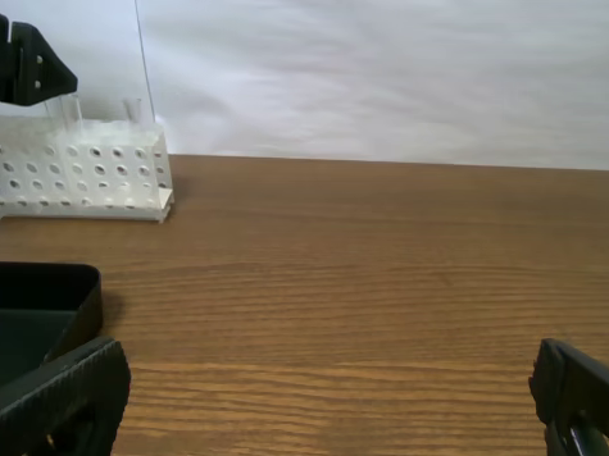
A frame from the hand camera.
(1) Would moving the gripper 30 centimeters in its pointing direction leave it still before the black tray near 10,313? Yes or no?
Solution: No
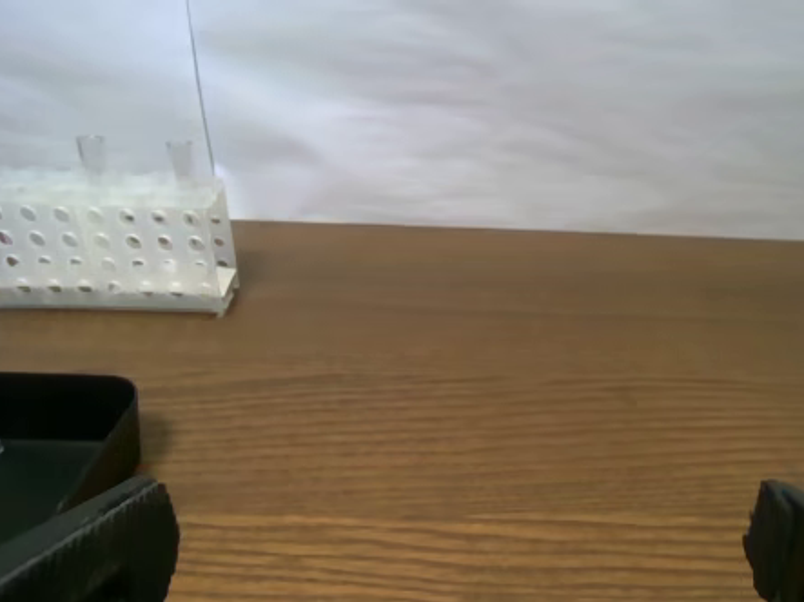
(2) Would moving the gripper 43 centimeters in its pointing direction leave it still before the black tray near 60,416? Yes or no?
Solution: No
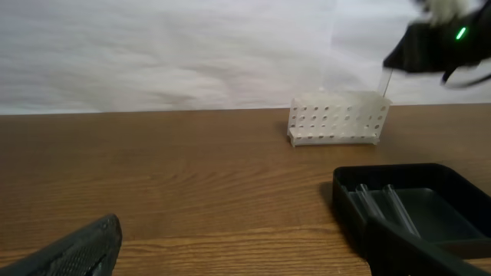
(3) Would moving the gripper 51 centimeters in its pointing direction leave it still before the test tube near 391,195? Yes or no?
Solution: No
